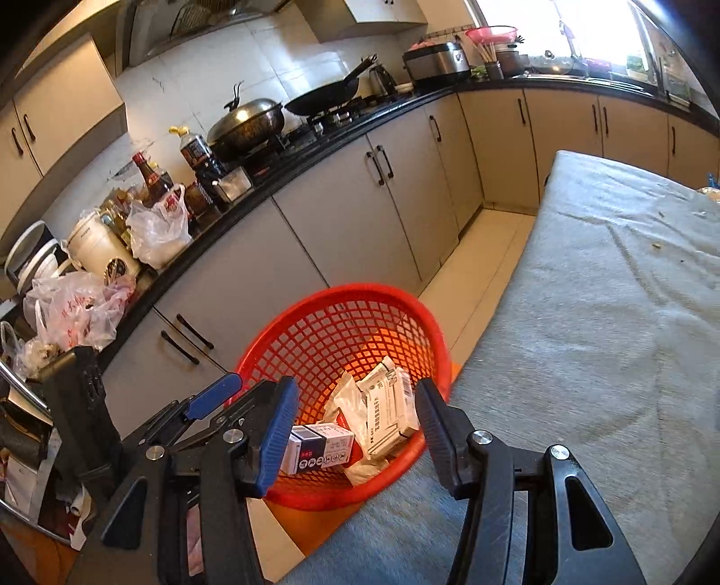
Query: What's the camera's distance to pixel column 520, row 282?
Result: Close to 195 mm.
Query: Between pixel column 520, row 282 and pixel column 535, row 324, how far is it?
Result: ~44 mm
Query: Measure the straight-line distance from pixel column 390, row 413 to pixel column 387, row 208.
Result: Just about 805 mm.
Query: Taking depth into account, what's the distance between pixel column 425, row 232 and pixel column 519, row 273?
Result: roughly 964 mm
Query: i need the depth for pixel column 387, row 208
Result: The camera is 910 mm from pixel column 387, row 208.
